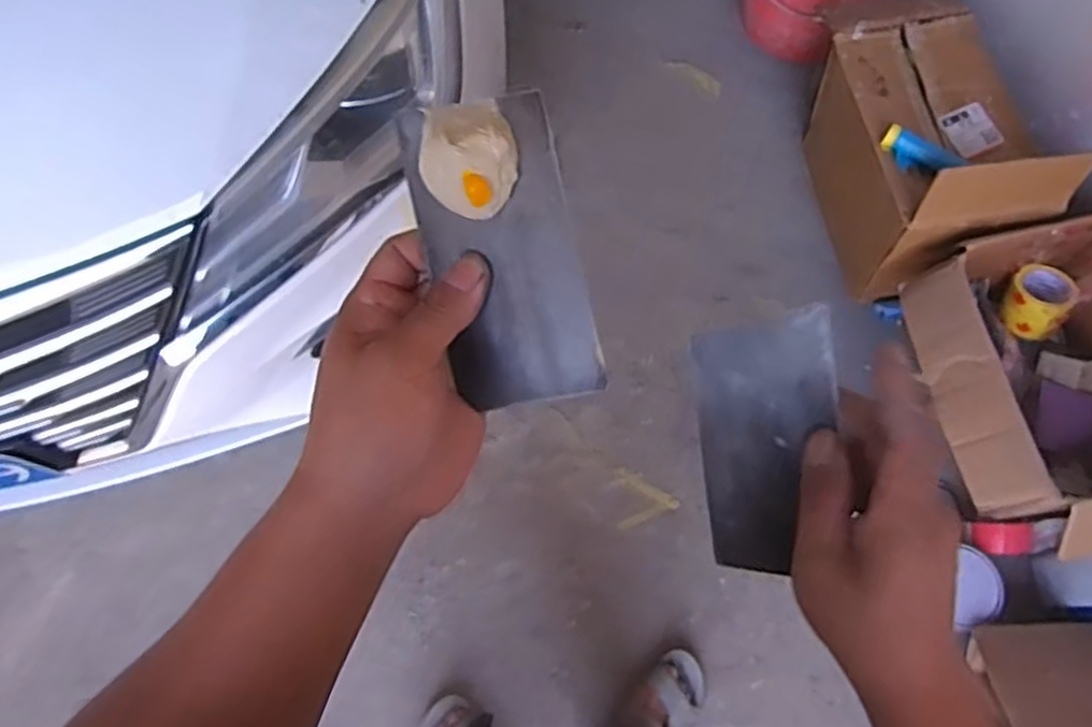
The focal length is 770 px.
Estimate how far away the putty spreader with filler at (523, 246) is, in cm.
32.7
